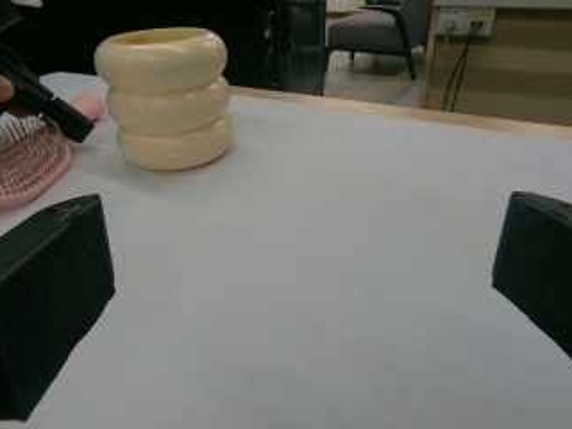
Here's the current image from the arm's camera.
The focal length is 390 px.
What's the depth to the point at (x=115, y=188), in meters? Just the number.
0.305
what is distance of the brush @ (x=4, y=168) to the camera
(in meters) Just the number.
0.307
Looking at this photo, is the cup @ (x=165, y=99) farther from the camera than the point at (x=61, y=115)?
no
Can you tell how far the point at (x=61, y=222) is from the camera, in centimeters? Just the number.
7.6
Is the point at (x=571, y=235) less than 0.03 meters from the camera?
no
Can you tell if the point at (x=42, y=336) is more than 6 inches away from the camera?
no
